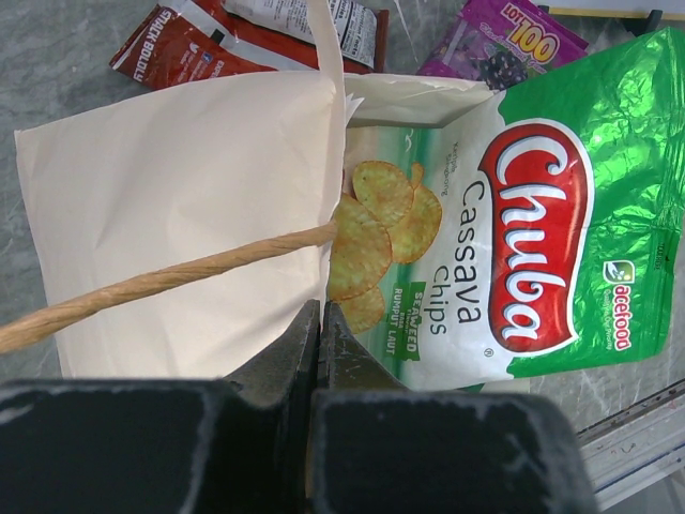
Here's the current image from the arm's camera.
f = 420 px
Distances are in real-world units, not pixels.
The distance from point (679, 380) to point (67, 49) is 777 millimetres.
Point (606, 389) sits 508 millimetres from the camera.
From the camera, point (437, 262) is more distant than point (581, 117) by 56 millimetres.
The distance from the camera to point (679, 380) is 530 millimetres.
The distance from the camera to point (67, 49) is 374 millimetres.
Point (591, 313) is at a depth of 229 millimetres.
